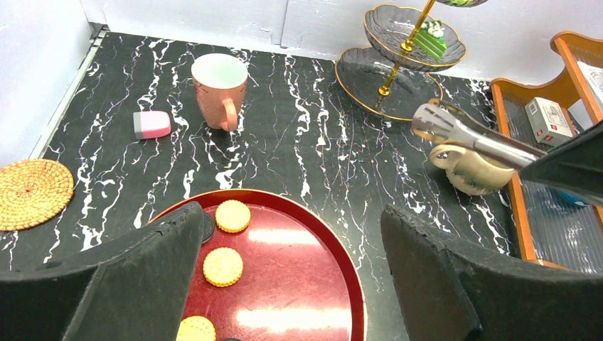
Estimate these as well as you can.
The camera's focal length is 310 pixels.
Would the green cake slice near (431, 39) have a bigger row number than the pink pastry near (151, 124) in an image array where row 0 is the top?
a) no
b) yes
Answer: a
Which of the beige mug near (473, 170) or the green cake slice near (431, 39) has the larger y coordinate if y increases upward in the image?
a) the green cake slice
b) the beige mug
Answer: a
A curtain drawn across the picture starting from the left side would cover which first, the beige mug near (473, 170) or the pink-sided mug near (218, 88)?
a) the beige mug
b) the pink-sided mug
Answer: b
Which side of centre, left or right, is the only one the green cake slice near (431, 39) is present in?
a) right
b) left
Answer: a
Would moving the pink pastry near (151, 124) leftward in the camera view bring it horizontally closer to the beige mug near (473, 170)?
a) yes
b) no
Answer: b
